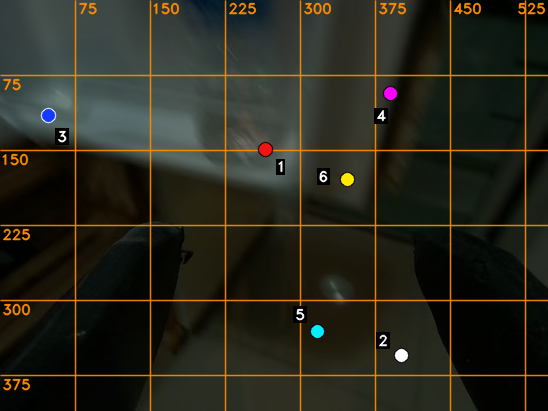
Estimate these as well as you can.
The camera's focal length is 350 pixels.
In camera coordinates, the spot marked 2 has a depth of 0.884 meters.
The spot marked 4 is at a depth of 0.251 meters.
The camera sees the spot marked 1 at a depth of 0.279 meters.
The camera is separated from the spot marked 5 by 0.921 meters.
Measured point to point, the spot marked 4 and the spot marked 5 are 0.794 meters apart.
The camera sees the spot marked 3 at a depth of 0.340 meters.
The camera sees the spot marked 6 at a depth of 0.293 meters.
